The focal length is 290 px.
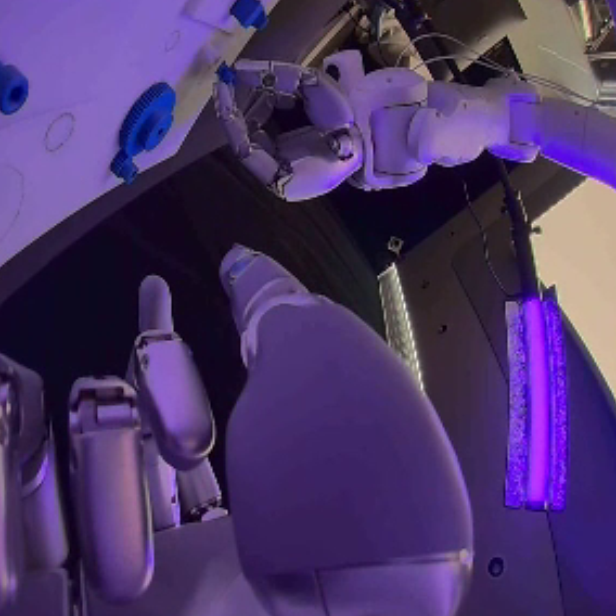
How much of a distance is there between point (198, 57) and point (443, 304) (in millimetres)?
2653

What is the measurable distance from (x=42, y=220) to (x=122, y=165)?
0.276 ft

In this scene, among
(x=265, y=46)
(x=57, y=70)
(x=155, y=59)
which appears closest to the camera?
(x=57, y=70)

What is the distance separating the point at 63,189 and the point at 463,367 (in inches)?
94.96

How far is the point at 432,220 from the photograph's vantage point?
307.4 cm

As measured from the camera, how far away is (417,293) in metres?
2.82

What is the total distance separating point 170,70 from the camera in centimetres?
19.5

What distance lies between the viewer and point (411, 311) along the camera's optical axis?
2.78 metres

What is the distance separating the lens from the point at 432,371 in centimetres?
226.3

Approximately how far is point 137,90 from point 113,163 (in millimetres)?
66

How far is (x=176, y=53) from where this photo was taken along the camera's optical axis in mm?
183

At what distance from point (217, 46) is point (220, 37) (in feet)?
0.04

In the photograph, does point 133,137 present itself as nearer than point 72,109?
No

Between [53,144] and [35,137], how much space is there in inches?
0.73

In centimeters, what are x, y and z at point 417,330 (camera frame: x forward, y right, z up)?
(259.2, 99.2, -14.5)

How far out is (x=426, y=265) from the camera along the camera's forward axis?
2930 millimetres

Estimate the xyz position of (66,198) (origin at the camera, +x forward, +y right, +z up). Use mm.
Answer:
(170, -182, 77)

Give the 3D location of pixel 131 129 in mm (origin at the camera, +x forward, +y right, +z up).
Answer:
(187, -131, 119)

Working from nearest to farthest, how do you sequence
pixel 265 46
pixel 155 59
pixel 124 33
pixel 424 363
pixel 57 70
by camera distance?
1. pixel 57 70
2. pixel 124 33
3. pixel 155 59
4. pixel 265 46
5. pixel 424 363

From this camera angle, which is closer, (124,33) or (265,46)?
(124,33)

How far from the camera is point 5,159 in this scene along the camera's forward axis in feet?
0.28

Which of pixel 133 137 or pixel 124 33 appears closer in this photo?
pixel 124 33

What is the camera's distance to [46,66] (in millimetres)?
80
